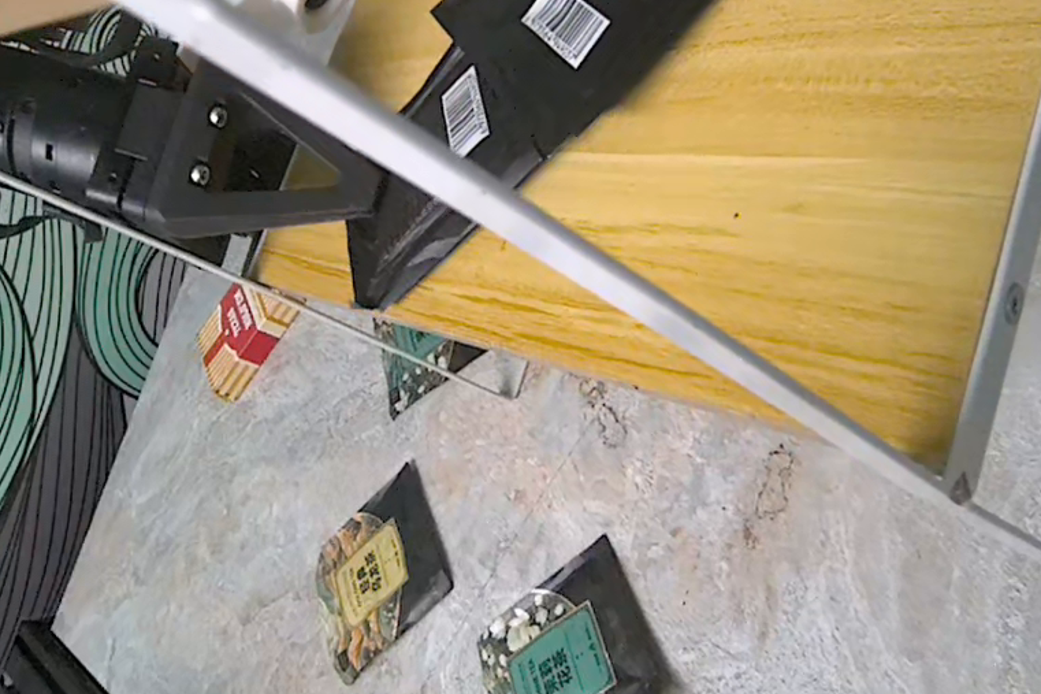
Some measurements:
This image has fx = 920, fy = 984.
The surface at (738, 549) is 0 mm above the table.
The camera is 348 mm above the table.
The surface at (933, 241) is 161 mm above the table.
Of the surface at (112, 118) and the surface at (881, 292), the surface at (112, 118) is higher.
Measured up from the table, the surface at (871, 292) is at 162 mm.
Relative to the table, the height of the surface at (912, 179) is 162 mm.
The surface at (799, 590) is 0 mm above the table.
